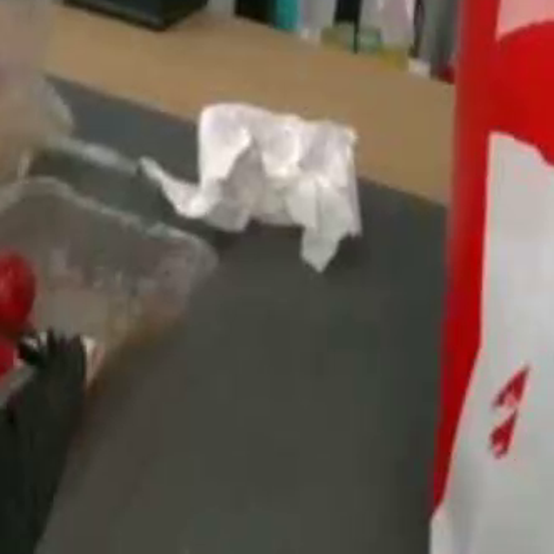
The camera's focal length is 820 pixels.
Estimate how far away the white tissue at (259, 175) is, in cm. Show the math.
Physical size ≈ 6.9 cm
Edges: (238, 230), (283, 115)
Size in pixels = √((283 - 238)² + (230 - 115)²) = 123 px
Depth = focal length × physical size / size in pixels = 820 × 6.9 / 123 = 46.0 cm
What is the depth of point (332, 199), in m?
0.462
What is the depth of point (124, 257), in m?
0.390
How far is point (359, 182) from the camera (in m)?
0.549
